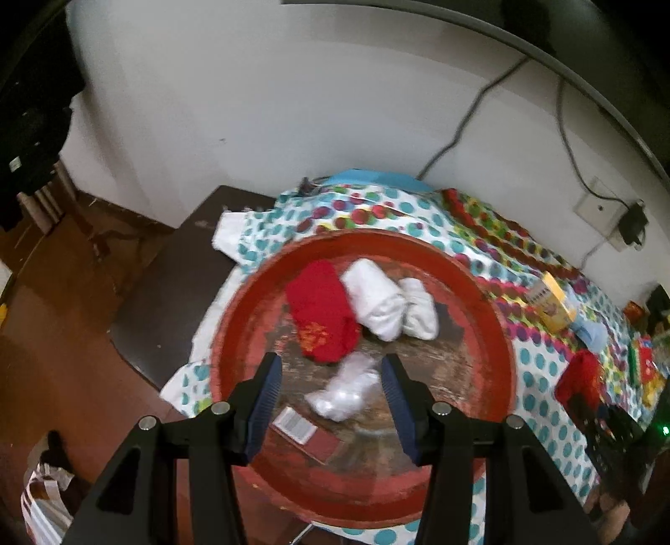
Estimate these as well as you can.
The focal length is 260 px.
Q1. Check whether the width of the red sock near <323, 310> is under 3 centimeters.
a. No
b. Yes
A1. a.

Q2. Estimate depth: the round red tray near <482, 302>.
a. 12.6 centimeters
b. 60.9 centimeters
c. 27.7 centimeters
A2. c.

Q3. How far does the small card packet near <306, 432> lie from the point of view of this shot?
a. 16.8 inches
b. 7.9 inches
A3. b.

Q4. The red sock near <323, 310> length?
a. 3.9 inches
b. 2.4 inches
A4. a.

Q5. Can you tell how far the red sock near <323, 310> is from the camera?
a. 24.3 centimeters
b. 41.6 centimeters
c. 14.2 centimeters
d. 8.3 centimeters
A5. a.

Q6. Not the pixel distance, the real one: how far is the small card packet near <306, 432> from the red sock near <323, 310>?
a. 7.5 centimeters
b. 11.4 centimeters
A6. b.

